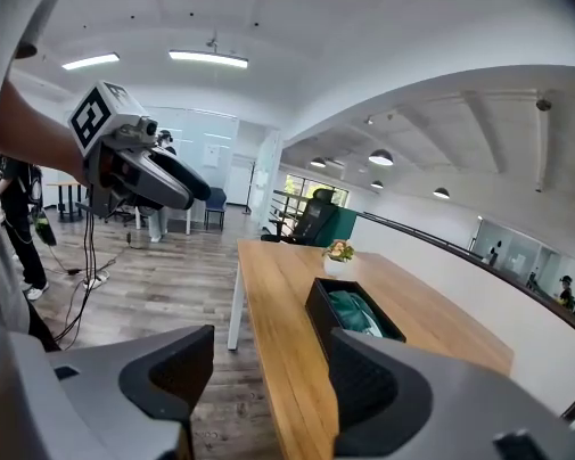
Operator: Can you tell how far the spot at pixel <403, 147> is from the camera? Report lengths in m. Return JSON.
Robot: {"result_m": 4.79}
Operator: How much distance separates the camera from the spot at pixel <149, 253>? Report lengths in m. Return JSON.
Robot: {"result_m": 1.81}
Operator: Estimate, in the real 3D scene, the distance from the spot at pixel <261, 358> to the spot at pixel <392, 214>. Report lengths in m. Return JSON.
Robot: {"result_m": 7.85}
Operator: Say whether the spot at pixel <221, 154> is located less than 5 metres from the camera that shot this. Return JSON.
Robot: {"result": true}
Operator: Depth-wise, which is further back, the spot at pixel <392, 214> or the spot at pixel <261, 358>? Return JSON.
Robot: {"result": "spot at pixel <392, 214>"}
Operator: The spot at pixel <221, 93> is how far from the camera? Report lengths in m. Return JSON.
Robot: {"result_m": 2.94}
Operator: So is the spot at pixel <222, 107> further from the camera than 2 metres, would you say? Return JSON.
Robot: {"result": true}
Operator: What is the Euclidean distance between the spot at pixel <221, 154> and the spot at pixel <149, 253>? Report lengths in m. Return JSON.
Robot: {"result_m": 2.59}
